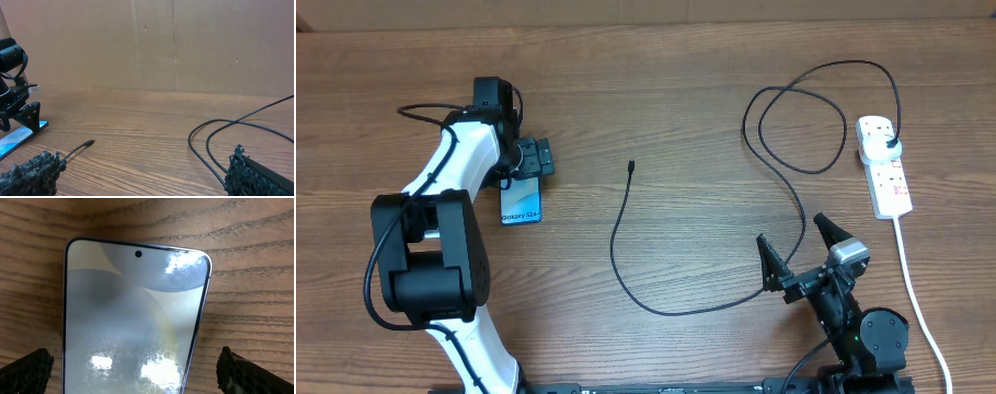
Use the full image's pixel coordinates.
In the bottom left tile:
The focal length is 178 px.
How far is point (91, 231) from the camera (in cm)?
9.8
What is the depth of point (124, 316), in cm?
11.0
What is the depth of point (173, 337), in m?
0.111
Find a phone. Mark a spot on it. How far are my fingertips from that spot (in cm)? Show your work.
Where the fingertips would meet: pixel (135, 359), depth ~ 9.5 cm
Phone: pixel (134, 311), depth ~ 10.9 cm
Ahead = object depth - fingertip depth = 10.9 - 9.5 = 1.4 cm
Right of the fingertips ~ -0.1 cm
Down from the fingertips ~ -2.4 cm
Total distance = sqrt(ahead**2 + right**2 + down**2) = sqrt(1.4**2 + (-0.1)**2 + (-2.4)**2) = 2.8 cm
